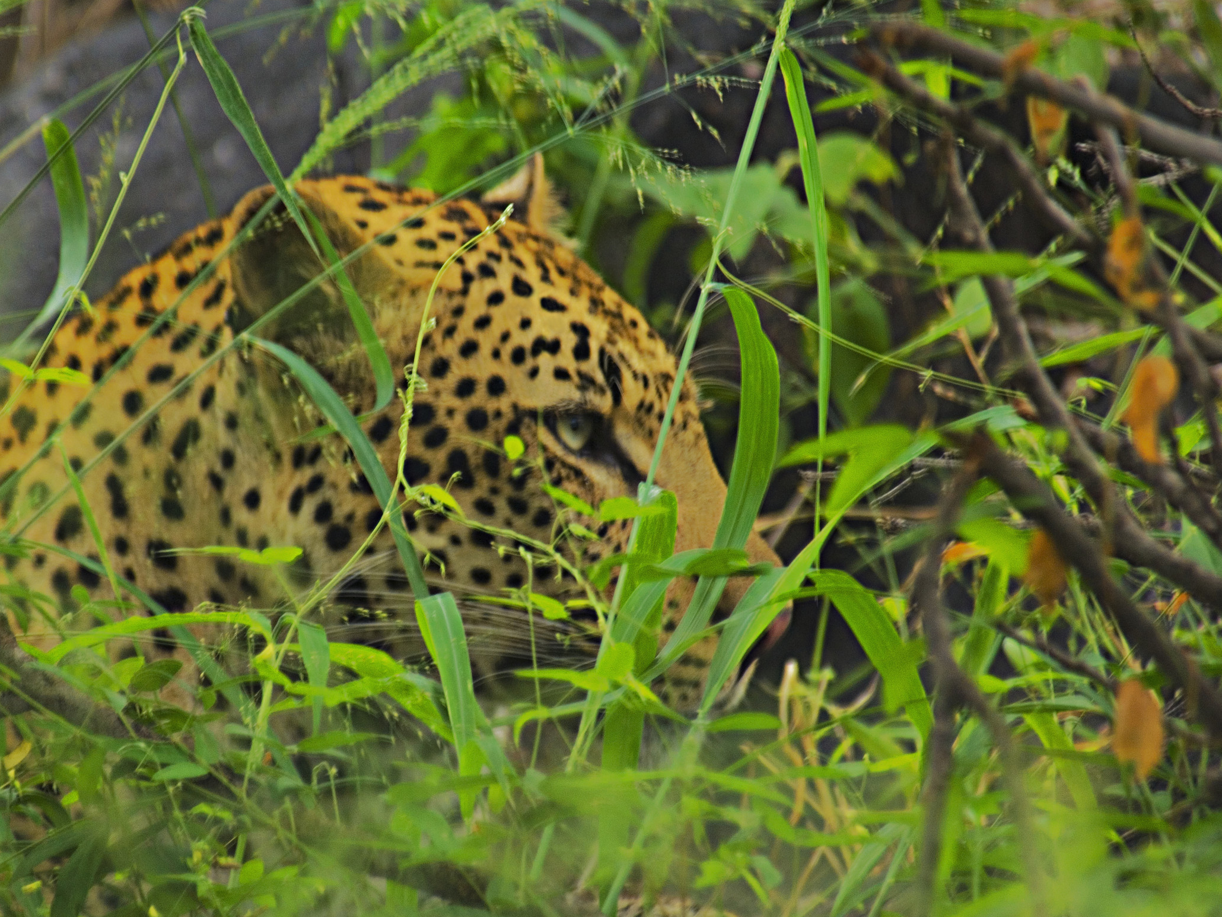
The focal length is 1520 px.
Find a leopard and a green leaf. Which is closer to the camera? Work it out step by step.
Leopard: pixel (308, 490), depth ~ 77.4 cm
Green leaf: pixel (294, 203), depth ~ 57.2 cm
Compare the depths: 57.2 < 77.4
Closer to the camera: green leaf
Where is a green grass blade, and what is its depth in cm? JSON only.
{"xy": [820, 235], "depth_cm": 56.0}
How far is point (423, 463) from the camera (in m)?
0.787
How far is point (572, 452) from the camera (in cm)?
80.6
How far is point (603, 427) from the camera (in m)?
0.814
